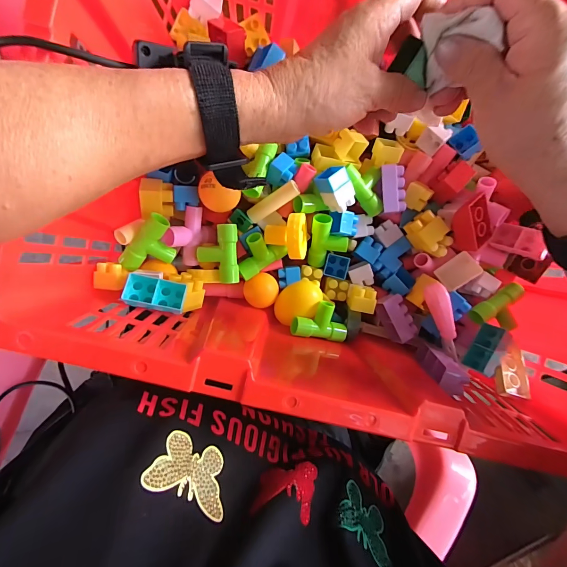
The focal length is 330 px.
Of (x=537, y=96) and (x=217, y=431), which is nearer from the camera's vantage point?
(x=537, y=96)

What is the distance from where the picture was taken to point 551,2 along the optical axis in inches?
6.45

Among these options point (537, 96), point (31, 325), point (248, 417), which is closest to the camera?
point (537, 96)

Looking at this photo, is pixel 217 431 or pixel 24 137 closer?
pixel 24 137

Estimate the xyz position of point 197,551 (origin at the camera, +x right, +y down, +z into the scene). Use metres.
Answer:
(-0.046, 0.144, 0.178)

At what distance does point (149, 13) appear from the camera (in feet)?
0.921

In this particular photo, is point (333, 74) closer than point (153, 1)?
Yes

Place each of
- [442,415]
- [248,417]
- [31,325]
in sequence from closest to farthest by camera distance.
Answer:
[31,325] → [442,415] → [248,417]

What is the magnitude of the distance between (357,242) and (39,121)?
277 mm

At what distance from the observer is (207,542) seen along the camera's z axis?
0.607 ft

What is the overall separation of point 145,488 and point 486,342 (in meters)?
0.313

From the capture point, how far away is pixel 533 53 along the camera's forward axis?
0.172m

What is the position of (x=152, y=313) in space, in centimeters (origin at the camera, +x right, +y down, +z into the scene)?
(-11.1, 2.5, 28.1)

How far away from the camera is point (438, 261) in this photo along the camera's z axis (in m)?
0.346

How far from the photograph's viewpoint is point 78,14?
20.9 centimetres

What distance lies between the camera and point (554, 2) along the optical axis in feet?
0.536

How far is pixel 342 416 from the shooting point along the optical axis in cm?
22.4

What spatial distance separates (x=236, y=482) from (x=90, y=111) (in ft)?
0.780

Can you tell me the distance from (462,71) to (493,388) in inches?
10.63

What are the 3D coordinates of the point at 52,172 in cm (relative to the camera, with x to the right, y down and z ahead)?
(-11.2, -5.4, 16.0)

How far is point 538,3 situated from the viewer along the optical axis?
167mm

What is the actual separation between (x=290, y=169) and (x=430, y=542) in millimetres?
428

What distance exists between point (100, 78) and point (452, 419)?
0.962ft
